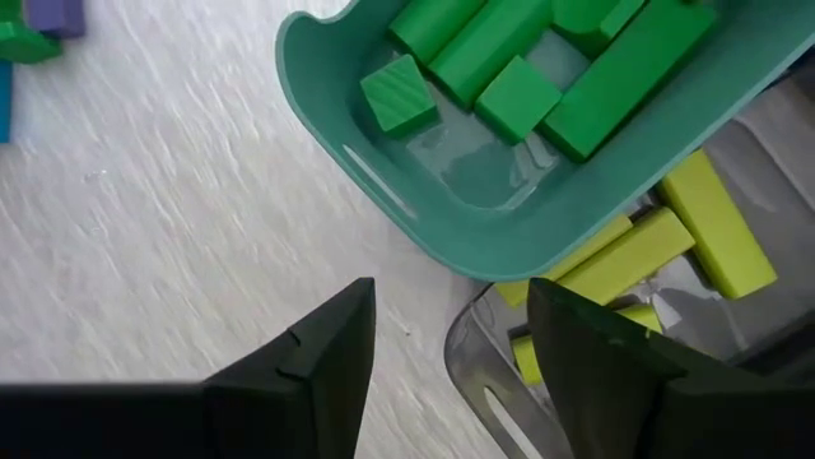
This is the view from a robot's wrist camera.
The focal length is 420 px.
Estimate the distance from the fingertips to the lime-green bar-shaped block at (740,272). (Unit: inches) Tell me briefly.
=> 7.4 inches from the fingertips.
